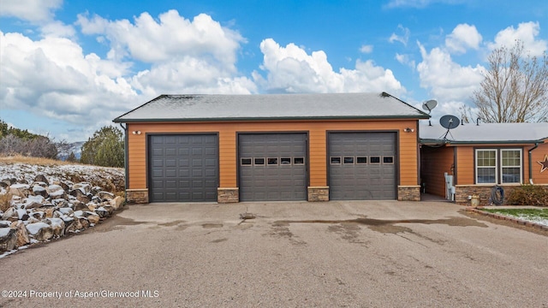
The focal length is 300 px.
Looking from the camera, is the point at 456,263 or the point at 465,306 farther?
the point at 456,263

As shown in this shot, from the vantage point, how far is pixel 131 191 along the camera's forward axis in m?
11.4

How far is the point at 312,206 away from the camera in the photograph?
10.5m

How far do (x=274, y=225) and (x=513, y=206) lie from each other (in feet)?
28.3

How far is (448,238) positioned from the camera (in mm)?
6531

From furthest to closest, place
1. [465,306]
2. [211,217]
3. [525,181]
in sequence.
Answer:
[525,181], [211,217], [465,306]

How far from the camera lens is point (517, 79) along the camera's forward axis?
69.7 feet

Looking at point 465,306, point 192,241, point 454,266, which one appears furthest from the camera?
point 192,241

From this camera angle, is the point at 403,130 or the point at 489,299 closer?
the point at 489,299

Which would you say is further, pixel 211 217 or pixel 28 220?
pixel 211 217

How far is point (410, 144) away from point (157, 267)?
1010 centimetres

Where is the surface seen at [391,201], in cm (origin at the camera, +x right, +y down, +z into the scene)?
(449, 181, 1139)

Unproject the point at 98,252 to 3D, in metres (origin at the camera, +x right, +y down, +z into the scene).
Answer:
(-3.29, 1.86, 5.61)

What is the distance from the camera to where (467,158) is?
1139 cm

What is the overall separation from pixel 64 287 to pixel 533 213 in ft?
38.2

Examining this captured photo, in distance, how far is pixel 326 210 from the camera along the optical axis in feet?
32.7

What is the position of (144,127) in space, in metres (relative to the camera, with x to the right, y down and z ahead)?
(-4.98, -1.04, 11.47)

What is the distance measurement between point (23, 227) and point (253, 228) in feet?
16.0

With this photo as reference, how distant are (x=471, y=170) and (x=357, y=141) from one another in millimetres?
4395

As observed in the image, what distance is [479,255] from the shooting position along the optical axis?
210 inches

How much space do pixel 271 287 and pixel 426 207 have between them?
8254mm

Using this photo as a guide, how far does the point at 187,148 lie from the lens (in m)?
11.6

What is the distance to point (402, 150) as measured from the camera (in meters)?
11.6
